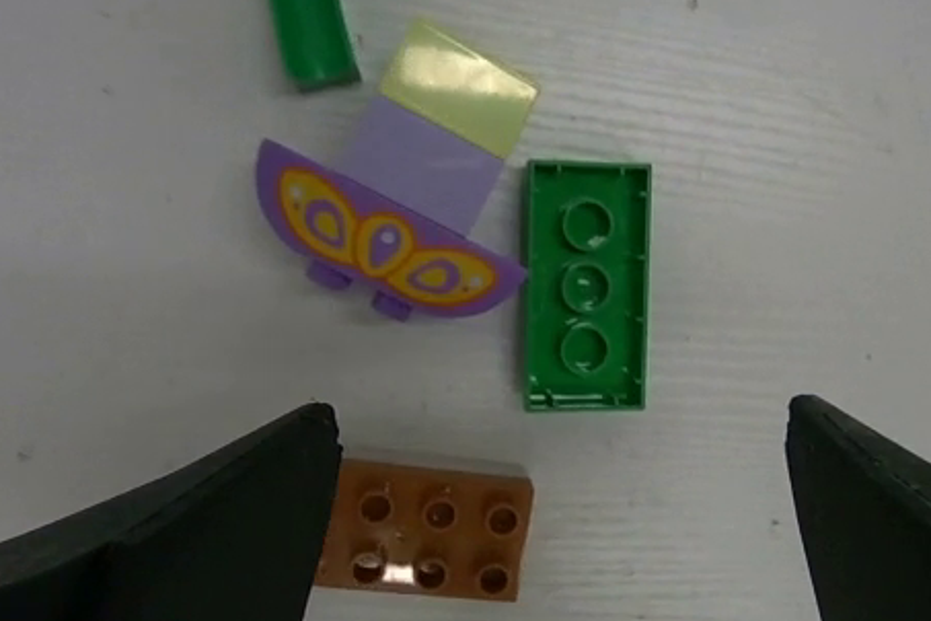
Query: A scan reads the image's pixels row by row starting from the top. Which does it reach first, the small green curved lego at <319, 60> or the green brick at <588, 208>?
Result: the small green curved lego
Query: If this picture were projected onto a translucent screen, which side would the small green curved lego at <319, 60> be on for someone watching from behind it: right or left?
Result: right
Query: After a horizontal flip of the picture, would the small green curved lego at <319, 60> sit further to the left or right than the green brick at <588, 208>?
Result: right
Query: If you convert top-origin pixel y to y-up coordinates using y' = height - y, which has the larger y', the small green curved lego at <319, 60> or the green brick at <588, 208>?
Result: the small green curved lego
